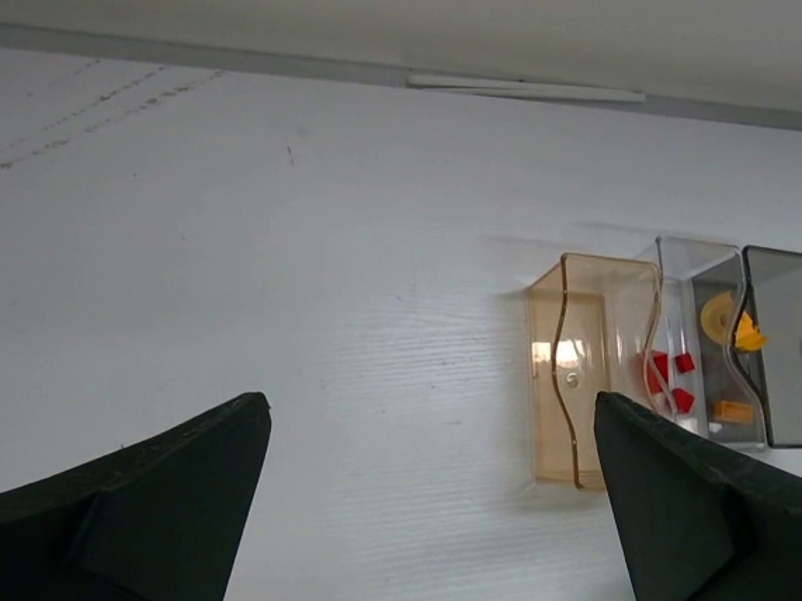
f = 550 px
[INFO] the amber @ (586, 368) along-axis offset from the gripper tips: 18.0 centimeters.
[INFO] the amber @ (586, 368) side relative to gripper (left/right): Right.
